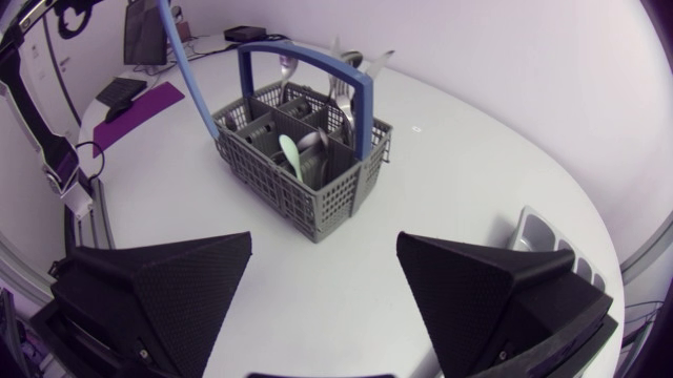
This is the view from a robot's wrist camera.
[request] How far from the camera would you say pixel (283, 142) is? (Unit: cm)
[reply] The camera is separated from pixel (283, 142) by 24.2cm.
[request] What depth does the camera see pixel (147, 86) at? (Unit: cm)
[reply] Pixel (147, 86) lies at roughly 70.9cm from the camera.
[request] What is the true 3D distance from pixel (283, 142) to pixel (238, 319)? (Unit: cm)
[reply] The real-world distance between pixel (283, 142) and pixel (238, 319) is approximately 21.8cm.
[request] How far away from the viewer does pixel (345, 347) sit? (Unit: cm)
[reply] Measured from the camera, pixel (345, 347) is 22.2cm away.
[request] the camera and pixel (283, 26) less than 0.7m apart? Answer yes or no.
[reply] no
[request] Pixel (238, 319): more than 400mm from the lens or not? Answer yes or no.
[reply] no
